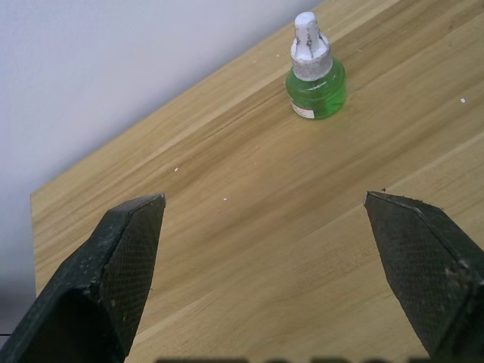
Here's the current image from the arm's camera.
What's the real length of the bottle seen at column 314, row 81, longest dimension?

7.7 cm.

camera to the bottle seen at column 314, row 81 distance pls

22.0 cm.

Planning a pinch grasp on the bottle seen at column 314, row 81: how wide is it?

3.5 cm.

